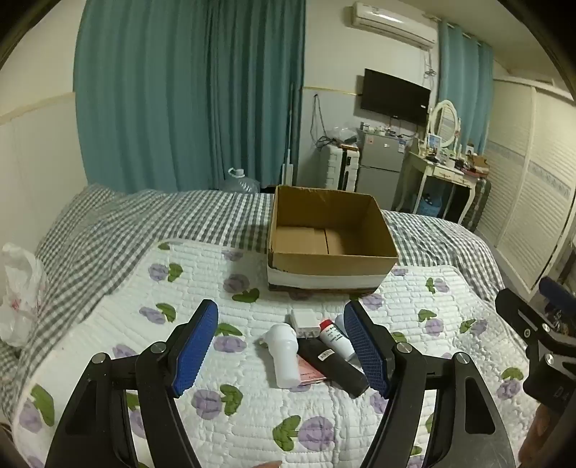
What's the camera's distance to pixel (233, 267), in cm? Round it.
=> 43 cm
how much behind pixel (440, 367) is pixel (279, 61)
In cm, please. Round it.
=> 150 cm
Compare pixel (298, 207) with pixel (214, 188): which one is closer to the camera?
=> Pixel (298, 207)
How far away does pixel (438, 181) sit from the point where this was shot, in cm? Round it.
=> 189 cm
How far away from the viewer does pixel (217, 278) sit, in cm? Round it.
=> 41 cm
